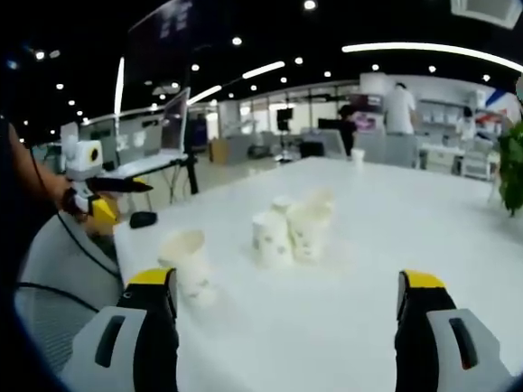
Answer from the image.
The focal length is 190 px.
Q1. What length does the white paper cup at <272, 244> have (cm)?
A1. Roughly 9.4 cm at its longest.

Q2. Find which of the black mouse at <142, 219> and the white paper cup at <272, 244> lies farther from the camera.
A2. The black mouse.

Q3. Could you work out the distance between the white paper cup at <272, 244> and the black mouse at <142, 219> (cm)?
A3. Estimated: 41.6 cm.

